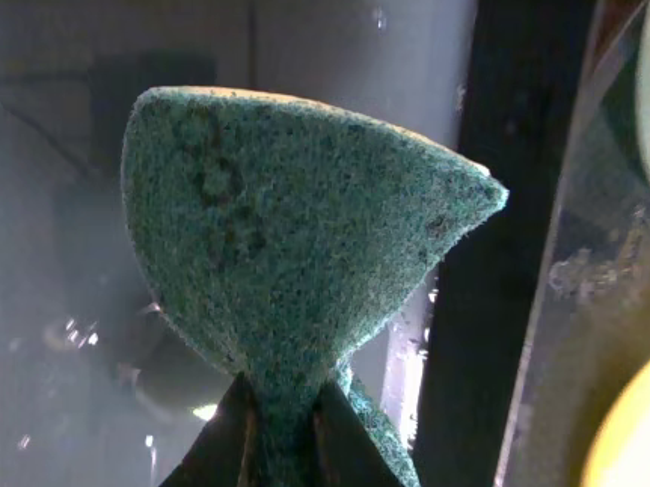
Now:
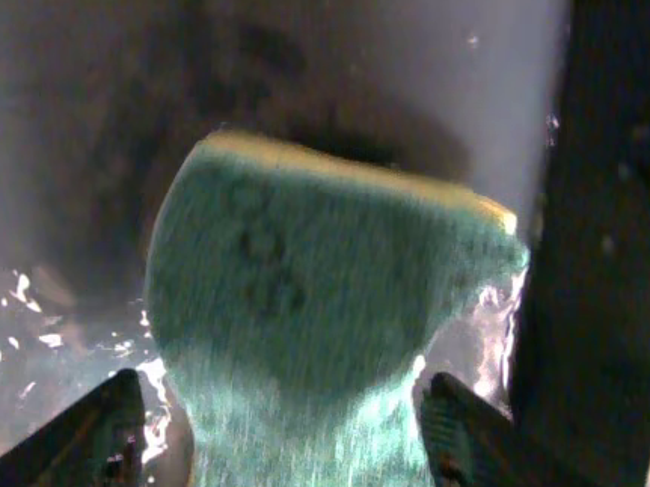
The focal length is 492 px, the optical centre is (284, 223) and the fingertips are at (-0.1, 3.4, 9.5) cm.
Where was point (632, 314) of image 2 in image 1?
[515, 236]
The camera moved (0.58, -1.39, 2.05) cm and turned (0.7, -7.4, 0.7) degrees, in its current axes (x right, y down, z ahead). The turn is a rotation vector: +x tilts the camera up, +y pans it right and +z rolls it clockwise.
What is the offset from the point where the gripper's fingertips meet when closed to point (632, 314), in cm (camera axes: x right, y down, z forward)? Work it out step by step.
In image 1: (515, 236)
Lens distortion: small
Without the rotation = (515, 236) rotated by (-0.7, 7.4, -0.7) degrees = (598, 240)
Parallax in y = 240 - 314 = -74 px
Pixels from centre = 240 - 223 = 17 px
Depth = (focal length * move down - pixels from centre * move ahead) / parallax = (492 * (-1.39) - 17 * 2.05) / (-74) = (-683.88 - 34.85) / (-74) = -718.73 / (-74) = 9.7 cm
Right of the camera = (x - centre x) * depth / focal length = (632 - 284) * 9.7 / 492 = 6.9 cm
Down from the camera = (y - centre y) * depth / focal length = (314 - 223) * 9.7 / 492 = 1.8 cm
From the fingertips = (right, down, depth) - fingertips = (6.9, 1.8, 9.7) - (-0.1, 3.4, 9.5) = (7.0, -1.6, 0.2) cm
Would closing now pinch that exact spot? no
